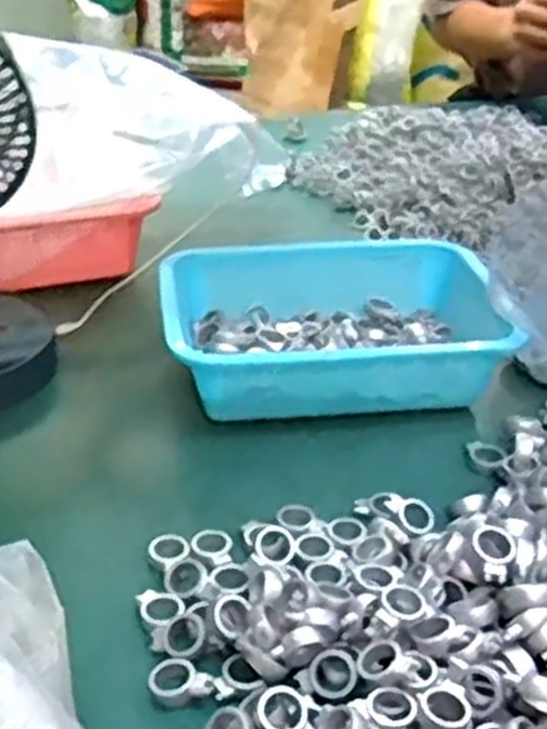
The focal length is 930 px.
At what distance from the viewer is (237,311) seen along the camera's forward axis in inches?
31.36

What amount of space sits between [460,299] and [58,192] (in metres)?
0.35

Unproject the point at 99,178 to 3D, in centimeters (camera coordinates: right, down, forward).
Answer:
(-14.9, -15.6, 82.2)

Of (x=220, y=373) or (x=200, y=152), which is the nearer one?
(x=220, y=373)

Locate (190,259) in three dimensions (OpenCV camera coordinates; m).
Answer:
(-0.068, -0.084, 0.780)

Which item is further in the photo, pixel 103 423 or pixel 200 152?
pixel 200 152

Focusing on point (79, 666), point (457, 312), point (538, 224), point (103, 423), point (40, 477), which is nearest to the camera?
point (79, 666)

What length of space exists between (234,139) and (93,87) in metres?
0.15

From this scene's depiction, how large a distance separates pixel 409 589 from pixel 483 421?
0.774ft

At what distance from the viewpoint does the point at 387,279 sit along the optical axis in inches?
32.20

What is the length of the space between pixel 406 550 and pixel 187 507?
0.516ft

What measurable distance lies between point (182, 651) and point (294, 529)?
0.12m

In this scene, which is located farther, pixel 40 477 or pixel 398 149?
pixel 398 149

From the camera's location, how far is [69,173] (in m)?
0.80

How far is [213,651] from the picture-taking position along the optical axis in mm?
497

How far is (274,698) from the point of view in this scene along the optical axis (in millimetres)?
451

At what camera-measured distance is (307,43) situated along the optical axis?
2772 mm

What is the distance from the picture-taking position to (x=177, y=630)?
509 millimetres

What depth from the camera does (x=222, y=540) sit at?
57.3cm

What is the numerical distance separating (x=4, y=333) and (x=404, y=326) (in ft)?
1.07

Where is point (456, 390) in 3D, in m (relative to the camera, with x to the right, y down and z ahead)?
(0.136, 0.020, 0.702)

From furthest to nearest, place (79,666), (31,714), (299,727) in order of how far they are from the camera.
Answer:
(79,666) → (299,727) → (31,714)

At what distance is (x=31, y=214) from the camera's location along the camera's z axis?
0.81 m
